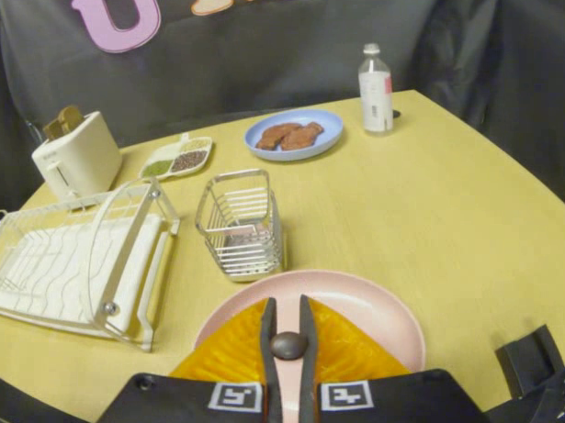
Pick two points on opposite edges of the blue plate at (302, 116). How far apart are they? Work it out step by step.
Real size ≈ 19.9 cm
Edges: (247, 147), (341, 123)
Apparent size = √((341 − 247)² + (147 − 123)²) = 97 px
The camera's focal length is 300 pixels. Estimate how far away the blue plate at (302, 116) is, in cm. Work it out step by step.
Distance = focal length × real size / apparent size = 300 × 19.9 / 97 = 61.5 cm
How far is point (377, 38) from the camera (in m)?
0.707
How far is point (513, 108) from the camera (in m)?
0.737
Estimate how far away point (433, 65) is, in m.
0.738
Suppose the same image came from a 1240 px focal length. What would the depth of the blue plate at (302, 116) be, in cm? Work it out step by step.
Distance = focal length × real size / apparent size = 1240 × 19.9 / 97 = 254.4 cm
